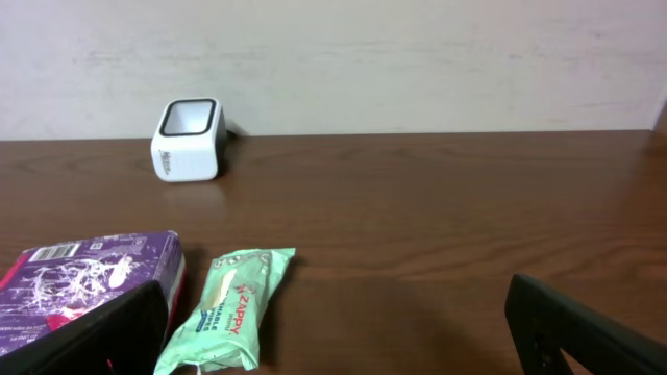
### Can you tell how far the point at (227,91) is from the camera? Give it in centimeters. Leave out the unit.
56.9

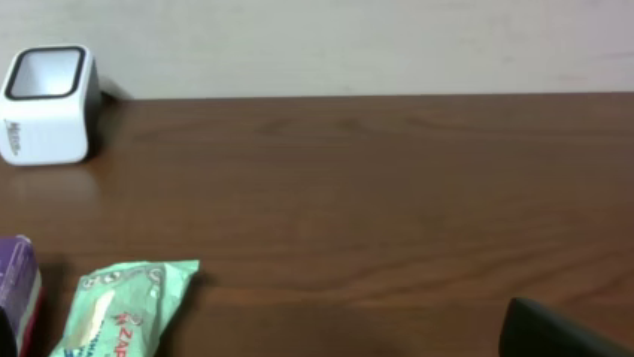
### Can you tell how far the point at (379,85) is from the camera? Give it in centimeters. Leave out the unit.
61.0

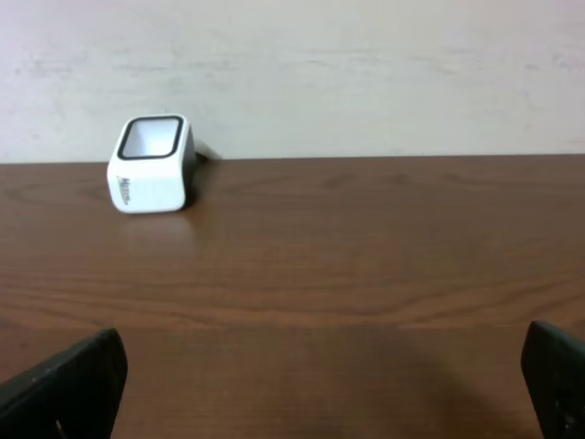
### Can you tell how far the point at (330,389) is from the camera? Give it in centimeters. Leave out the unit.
27.0

